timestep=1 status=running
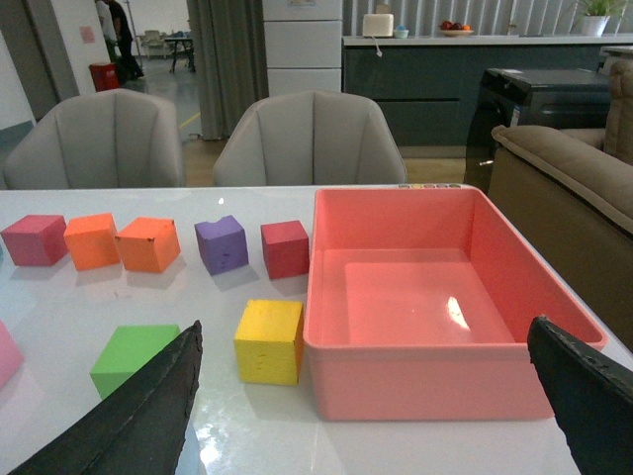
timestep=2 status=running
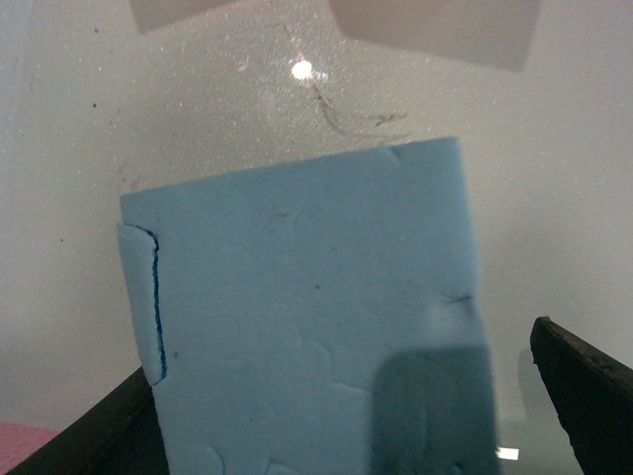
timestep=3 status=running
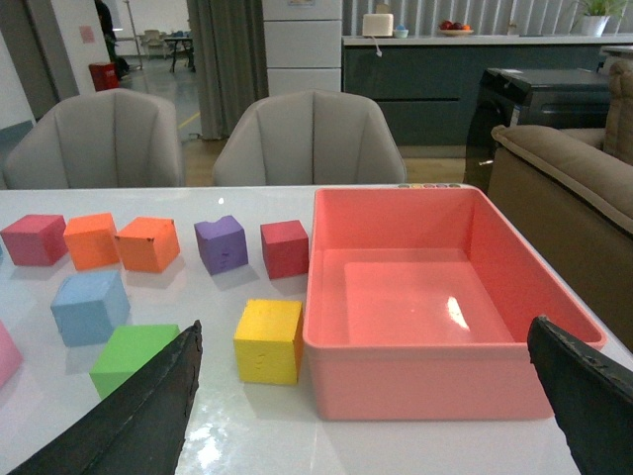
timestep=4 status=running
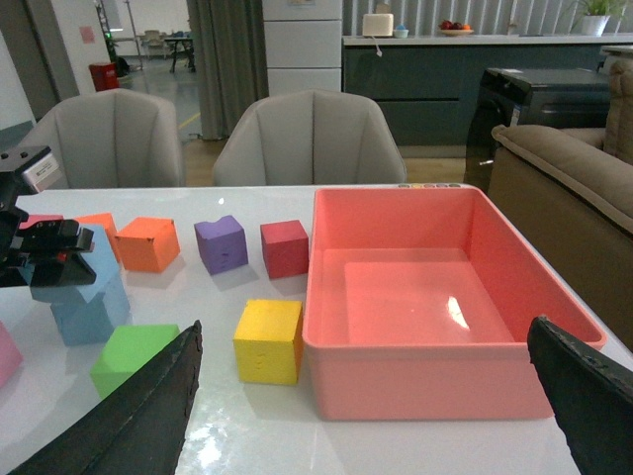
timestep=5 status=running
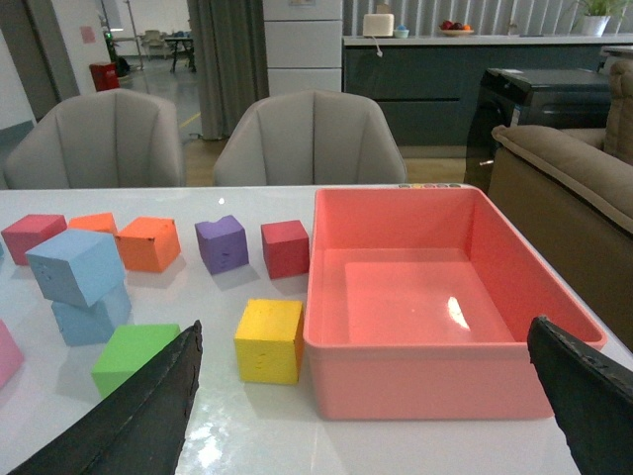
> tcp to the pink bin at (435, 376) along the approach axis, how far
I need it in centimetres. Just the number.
15.4
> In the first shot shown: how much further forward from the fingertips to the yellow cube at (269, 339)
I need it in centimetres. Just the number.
20.3
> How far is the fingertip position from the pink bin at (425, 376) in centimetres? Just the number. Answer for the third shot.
25.8
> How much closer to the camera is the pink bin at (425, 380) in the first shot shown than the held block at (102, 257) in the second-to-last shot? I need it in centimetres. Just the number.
9.4
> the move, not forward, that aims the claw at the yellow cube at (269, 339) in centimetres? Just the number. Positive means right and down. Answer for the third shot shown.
[-5.4, +19.9]
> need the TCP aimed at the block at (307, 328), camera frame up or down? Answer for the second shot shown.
up
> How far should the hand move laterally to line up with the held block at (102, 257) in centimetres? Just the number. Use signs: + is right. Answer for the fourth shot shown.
-24.3
